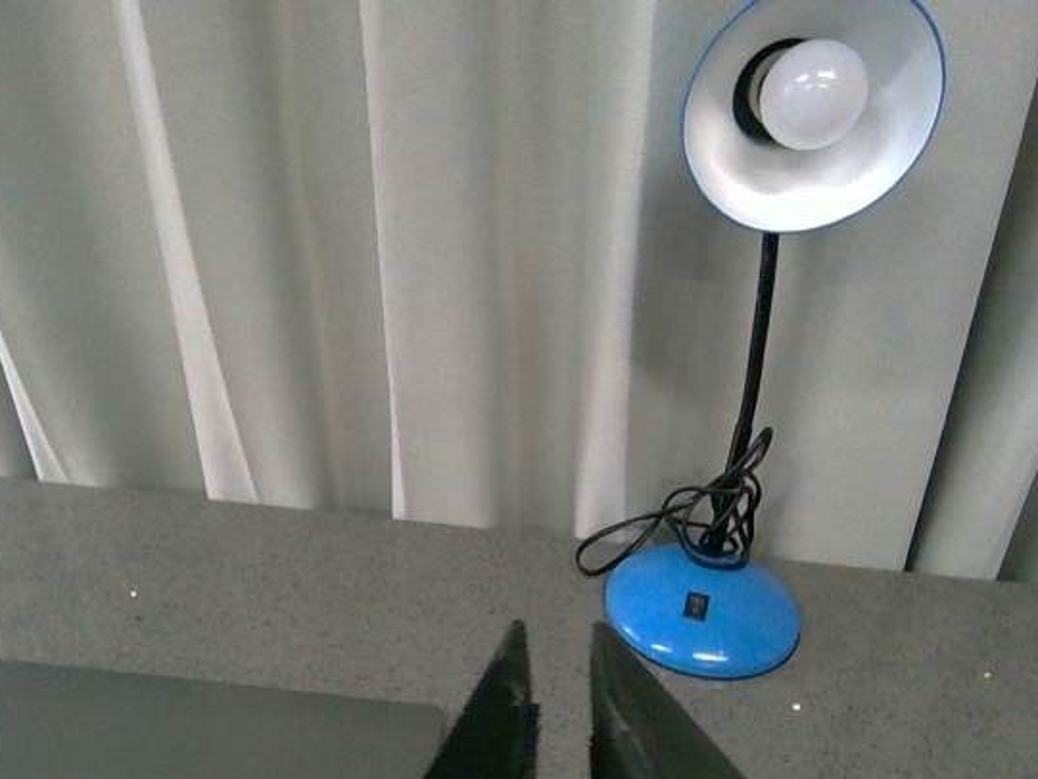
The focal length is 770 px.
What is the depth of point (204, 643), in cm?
53.4
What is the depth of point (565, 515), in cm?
66.8
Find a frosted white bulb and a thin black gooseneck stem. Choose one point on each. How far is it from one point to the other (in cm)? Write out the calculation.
Frosted white bulb: pixel (816, 87), depth ≈ 35.4 cm
Thin black gooseneck stem: pixel (714, 542), depth ≈ 57.2 cm
Difference across the image ≈ 23.4 cm
Depth difference = 57.2 − 35.4 = 21.8 cm
Straight-line distance = √(difference across the image² + depth difference²) = √(23.4² + 21.8²) = 32.0 cm
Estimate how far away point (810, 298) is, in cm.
51.9
